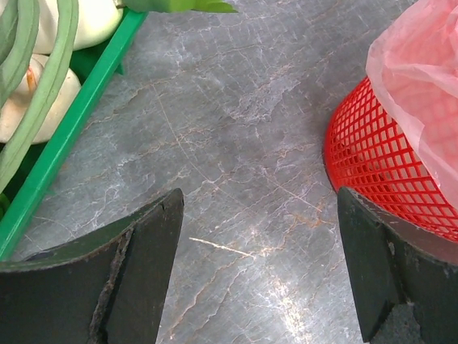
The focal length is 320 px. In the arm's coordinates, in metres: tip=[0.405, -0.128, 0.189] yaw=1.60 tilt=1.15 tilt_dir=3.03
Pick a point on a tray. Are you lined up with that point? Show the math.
Tray: pixel (73, 115)
Going straight down, the gripper lands at: (210, 220)
Error right in the image ≈ -0.113 m
Error up in the image ≈ 0.070 m
Image right, in the arm's axes = (cos(yaw), sin(yaw)) = (cos(1.60), sin(1.60)) = (-0.029, 1.000)
Image up, in the arm's axes = (-sin(yaw), cos(yaw)) = (-1.000, -0.029)
Move = error right * image right + error up * image up = -0.113 * (-0.029, 1.000) + 0.070 * (-1.000, -0.029) = (-0.067, -0.115) m
New position = tip + move = (0.405, -0.128) + (-0.067, -0.115) = (0.338, -0.243) m
Distance to move = sqrt((-0.067)^2 + (-0.115)^2) = 0.133 m
Lined up (within 0.02 m)? 0.133 >= 0.02, so no
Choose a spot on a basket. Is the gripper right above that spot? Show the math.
Basket: pixel (380, 155)
Going straight down, the gripper lands at: (210, 220)
Error right in the image ≈ 0.119 m
Error up in the image ≈ 0.045 m
Image right, in the arm's axes = (cos(yaw), sin(yaw)) = (cos(1.60), sin(1.60)) = (-0.029, 1.000)
Image up, in the arm's axes = (-sin(yaw), cos(yaw)) = (-1.000, -0.029)
Move = error right * image right + error up * image up = 0.119 * (-0.029, 1.000) + 0.045 * (-1.000, -0.029) = (-0.048, 0.118) m
New position = tip + move = (0.405, -0.128) + (-0.048, 0.118) = (0.357, -0.010) m
Distance to move = sqrt((-0.048)^2 + 0.118^2) = 0.127 m
Lined up (within 0.02 m)? 0.127 >= 0.02, so no
